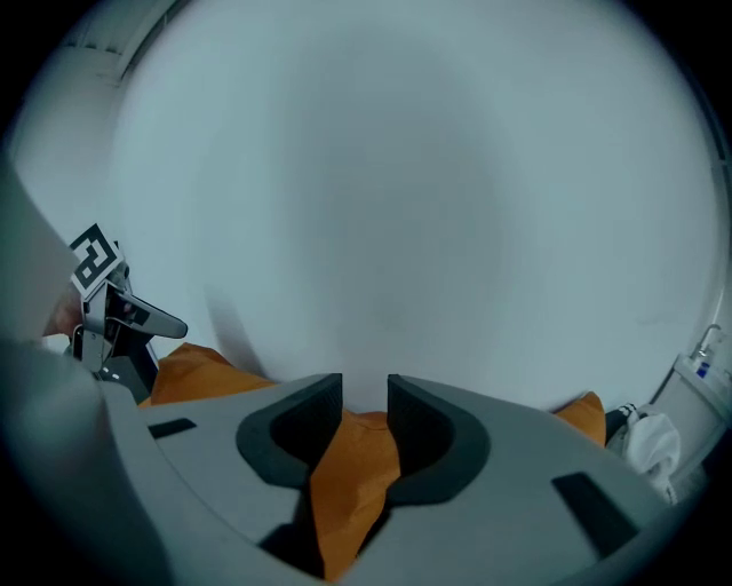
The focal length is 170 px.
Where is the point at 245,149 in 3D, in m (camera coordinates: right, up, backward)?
(-0.168, 0.206, -0.173)

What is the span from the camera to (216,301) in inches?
10.11

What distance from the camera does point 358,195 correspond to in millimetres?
167

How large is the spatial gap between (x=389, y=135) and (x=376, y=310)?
0.630 feet

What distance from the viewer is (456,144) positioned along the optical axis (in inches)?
5.13

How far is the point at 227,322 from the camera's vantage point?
263mm

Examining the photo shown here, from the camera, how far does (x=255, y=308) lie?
23.7 centimetres

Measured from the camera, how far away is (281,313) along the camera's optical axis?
8.96 inches

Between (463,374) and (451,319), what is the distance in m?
0.083

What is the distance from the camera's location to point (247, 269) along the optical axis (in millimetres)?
222

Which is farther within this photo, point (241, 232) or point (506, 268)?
point (241, 232)

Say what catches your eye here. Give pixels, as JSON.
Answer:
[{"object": "cushion", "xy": [355, 474]}]

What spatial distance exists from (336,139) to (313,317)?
215 mm

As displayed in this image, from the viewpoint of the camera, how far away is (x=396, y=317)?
0.637 feet

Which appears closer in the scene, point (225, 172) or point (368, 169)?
point (368, 169)

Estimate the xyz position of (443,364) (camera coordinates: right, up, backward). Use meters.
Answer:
(0.099, -0.088, -0.197)

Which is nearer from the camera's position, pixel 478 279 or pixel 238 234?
pixel 478 279

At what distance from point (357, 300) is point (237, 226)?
204 mm
